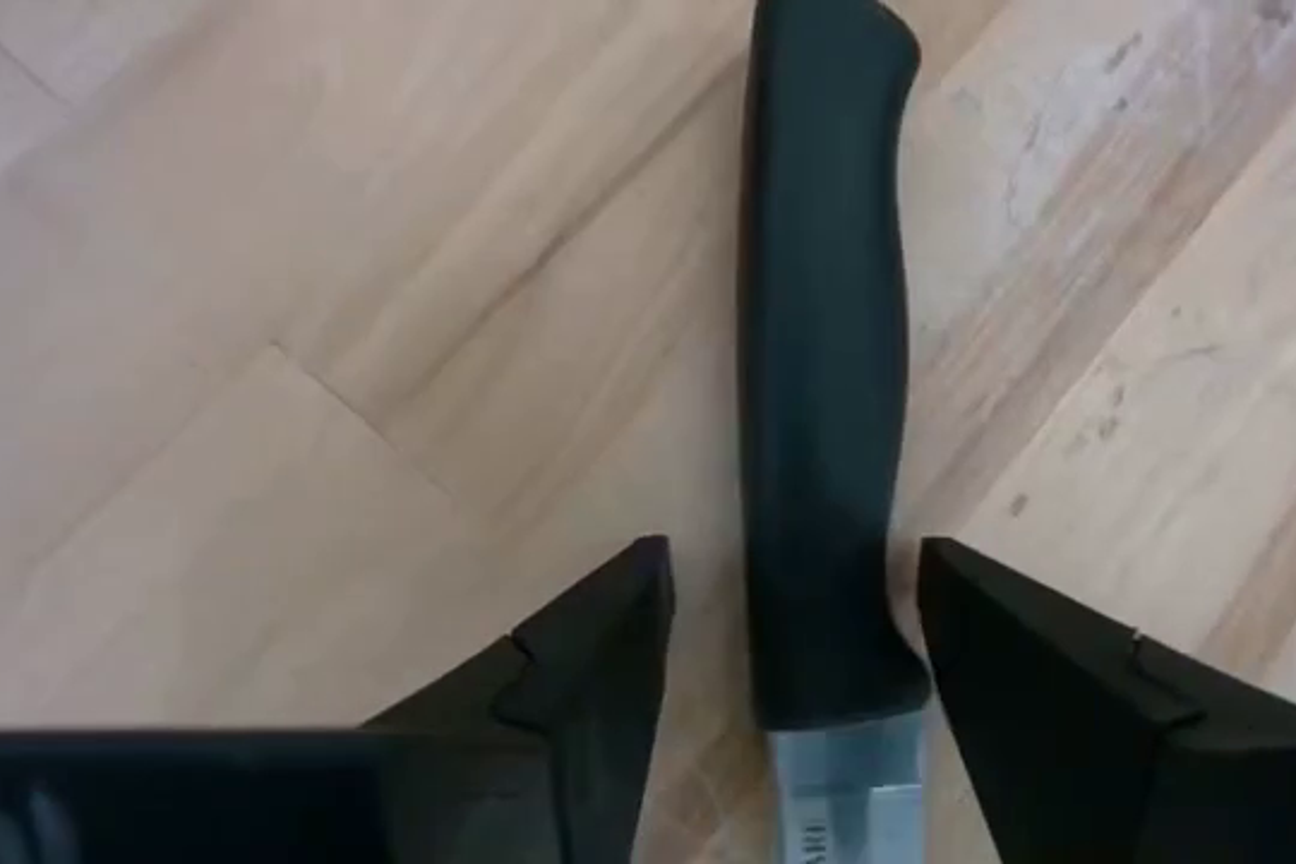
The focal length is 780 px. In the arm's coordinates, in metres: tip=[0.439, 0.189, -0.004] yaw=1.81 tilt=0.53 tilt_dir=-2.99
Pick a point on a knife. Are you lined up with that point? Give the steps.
Knife: at (829, 361)
Going straight down, the gripper lands at: (788, 568)
Error right in the picture: about 0.002 m
Error up in the picture: about 0.025 m
Picture right, in the arm's axes = (cos(yaw), sin(yaw)) = (cos(1.81), sin(1.81)) = (-0.237, 0.972)
Picture up, in the arm's axes = (-sin(yaw), cos(yaw)) = (-0.972, -0.237)
Move = error right * picture right + error up * picture up = 0.002 * (-0.237, 0.972) + 0.025 * (-0.972, -0.237) = (-0.025, -0.004) m
New position = tip + move = (0.439, 0.189) + (-0.025, -0.004) = (0.414, 0.185) m
Length of the move = sqrt((-0.025)^2 + (-0.004)^2) = 0.025 m
Lined up (within 0.02 m)? 0.025 >= 0.02, so no
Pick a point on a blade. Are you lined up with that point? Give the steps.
Blade: at (850, 805)
Going straight down, the gripper lands at: (788, 568)
Error right in the picture: about 0.005 m
Error up in the picture: about -0.028 m
Picture right, in the arm's axes = (cos(yaw), sin(yaw)) = (cos(1.81), sin(1.81)) = (-0.237, 0.972)
Picture up, in the arm's axes = (-sin(yaw), cos(yaw)) = (-0.972, -0.237)
Move = error right * picture right + error up * picture up = 0.005 * (-0.237, 0.972) + (-0.028) * (-0.972, -0.237) = (0.026, 0.011) m
New position = tip + move = (0.439, 0.189) + (0.026, 0.011) = (0.465, 0.200) m
Length of the move = sqrt(0.026^2 + 0.011^2) = 0.028 m
Lined up (within 0.02 m)? 0.028 >= 0.02, so no
